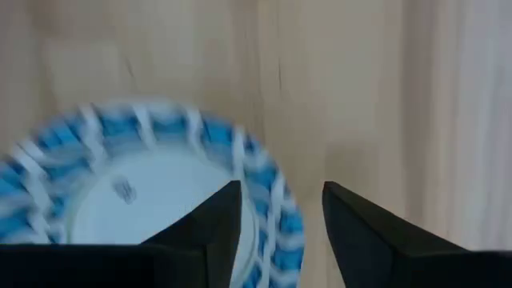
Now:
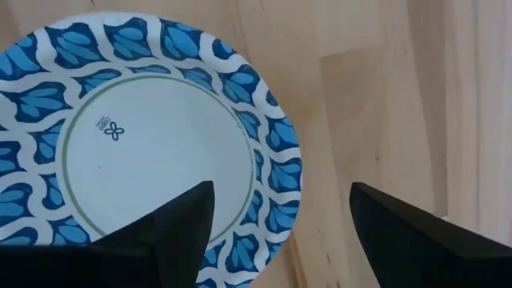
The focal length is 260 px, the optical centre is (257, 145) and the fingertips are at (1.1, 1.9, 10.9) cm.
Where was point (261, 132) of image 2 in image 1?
[270, 216]
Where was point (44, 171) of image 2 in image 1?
[51, 230]
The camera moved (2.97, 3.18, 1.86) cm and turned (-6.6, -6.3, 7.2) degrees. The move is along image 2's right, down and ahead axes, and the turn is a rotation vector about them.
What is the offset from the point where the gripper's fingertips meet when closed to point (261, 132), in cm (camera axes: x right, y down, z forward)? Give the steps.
In image 1: (270, 216)
Lens distortion: small
Without the rotation = (270, 216) rotated by (6.6, 6.3, -7.2) degrees = (305, 181)
Shift in y = 181 - 132 = 49 px
Pixels from centre = 181 - 145 = 36 px
Depth = (focal length · move down - pixels from centre · move ahead) / shift = (260 · 3.18 - 36 · 1.86) / 49 = (826.8 - 66.96) / 49 = 759.84 / 49 = 15.5 cm
Right of the camera = (x - centre x) · depth / focal length = (261 - 257) · 15.5 / 260 = 0.2 cm
Down from the camera = (y - centre y) · depth / focal length = (132 - 145) · 15.5 / 260 = -0.8 cm
Offset = (right, down, depth) - fingertips = (0.2, -0.8, 15.5) - (1.1, 1.9, 10.9) = (-0.9, -2.7, 4.6) cm
Would closing now pinch that exact spot? no
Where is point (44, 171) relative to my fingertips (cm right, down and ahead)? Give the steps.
In image 1: (51, 230)
Lens distortion: small
Without the rotation = (51, 230) rotated by (6.6, 6.3, -7.2) degrees = (109, 214)
Shift in x = 109 - 44 = 65 px
Pixels from centre = 109 - 257 = -148 px
Depth = (focal length · move right - pixels from centre · move ahead) / shift = (260 · 2.97 - (-148) · 1.86) / 65 = (772.2 - (-275.28)) / 65 = 1047.48 / 65 = 16.1 cm
Right of the camera ≈ -13.4 cm
Down from the camera ≈ 1.7 cm
Offset = (right, down, depth) - fingertips = (-13.4, 1.7, 16.1) - (1.1, 1.9, 10.9) = (-14.5, -0.2, 5.2) cm
Would closing now pinch that exact spot? no
